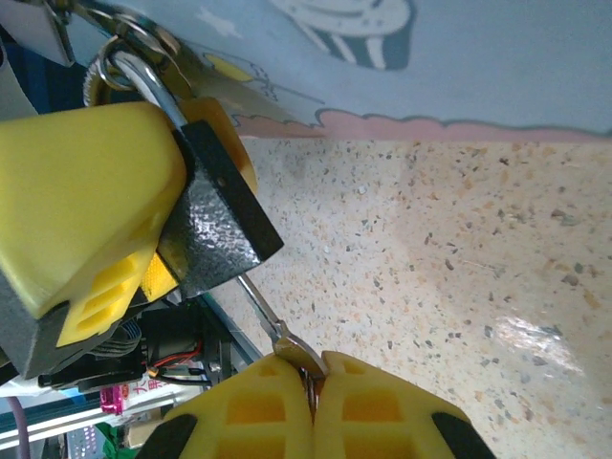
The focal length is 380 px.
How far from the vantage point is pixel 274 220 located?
0.241 m

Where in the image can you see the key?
(259,308)

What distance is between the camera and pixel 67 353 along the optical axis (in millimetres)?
91

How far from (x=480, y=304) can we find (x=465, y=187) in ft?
0.115

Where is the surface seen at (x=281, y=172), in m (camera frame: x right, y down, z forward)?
(-0.016, -0.037, 0.227)

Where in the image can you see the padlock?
(215, 224)

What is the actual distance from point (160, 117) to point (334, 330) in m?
0.143

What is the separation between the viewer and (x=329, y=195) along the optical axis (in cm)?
18.1

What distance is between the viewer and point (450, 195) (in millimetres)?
117

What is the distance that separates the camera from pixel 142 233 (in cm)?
6.9

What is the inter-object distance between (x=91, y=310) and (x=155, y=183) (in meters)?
0.034

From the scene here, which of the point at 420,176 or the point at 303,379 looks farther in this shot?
the point at 420,176

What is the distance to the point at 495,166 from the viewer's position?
0.103m

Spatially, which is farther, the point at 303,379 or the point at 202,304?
the point at 202,304

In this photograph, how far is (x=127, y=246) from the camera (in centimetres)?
6.8

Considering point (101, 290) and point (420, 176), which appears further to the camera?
point (420, 176)

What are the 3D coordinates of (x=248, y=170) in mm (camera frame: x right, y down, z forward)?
(-13, -14, 82)

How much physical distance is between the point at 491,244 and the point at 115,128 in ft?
0.319

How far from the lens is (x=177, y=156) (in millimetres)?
65
